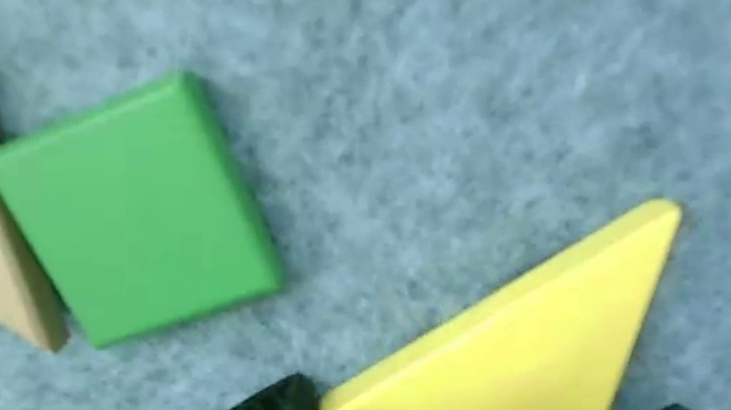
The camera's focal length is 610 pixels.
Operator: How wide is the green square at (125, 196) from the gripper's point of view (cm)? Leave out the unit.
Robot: 3.5
